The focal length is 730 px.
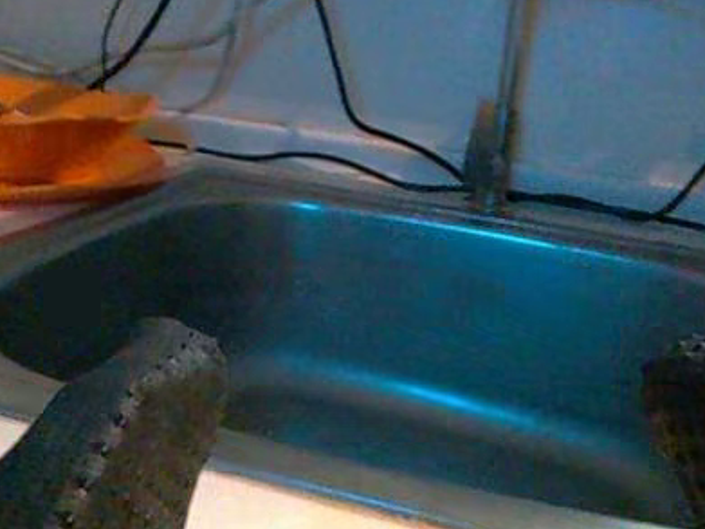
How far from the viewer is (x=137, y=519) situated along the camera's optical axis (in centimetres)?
7.3

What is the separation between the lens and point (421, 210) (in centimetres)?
59.9

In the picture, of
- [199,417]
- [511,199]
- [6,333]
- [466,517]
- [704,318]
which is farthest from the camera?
[511,199]

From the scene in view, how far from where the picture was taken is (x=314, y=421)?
1.922 feet

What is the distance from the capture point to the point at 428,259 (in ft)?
1.916

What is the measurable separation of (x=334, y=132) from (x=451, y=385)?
257 mm

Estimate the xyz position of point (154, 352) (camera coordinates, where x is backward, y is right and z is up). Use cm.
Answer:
(-8.4, -2.3, -1.0)

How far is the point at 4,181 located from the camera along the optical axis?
0.557 m

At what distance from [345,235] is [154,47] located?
0.890 ft

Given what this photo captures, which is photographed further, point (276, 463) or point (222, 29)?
point (222, 29)

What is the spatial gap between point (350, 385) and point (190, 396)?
0.538m

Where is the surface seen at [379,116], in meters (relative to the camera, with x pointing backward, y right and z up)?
(-0.658, 0.024, 0.133)

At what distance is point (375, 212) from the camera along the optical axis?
0.591 metres

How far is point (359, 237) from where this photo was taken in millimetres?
595

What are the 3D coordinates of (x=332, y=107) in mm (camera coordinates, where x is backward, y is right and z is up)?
(-672, -19, 144)

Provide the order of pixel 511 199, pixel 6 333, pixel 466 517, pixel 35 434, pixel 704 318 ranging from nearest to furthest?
1. pixel 35 434
2. pixel 466 517
3. pixel 6 333
4. pixel 704 318
5. pixel 511 199

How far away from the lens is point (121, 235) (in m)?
0.505

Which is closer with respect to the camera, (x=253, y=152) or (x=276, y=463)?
(x=276, y=463)

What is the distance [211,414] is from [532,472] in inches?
19.50

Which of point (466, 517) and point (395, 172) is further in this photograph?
point (395, 172)

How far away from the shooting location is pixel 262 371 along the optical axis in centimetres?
62.0

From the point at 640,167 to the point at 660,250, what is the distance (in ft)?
0.318

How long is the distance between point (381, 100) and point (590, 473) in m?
0.361
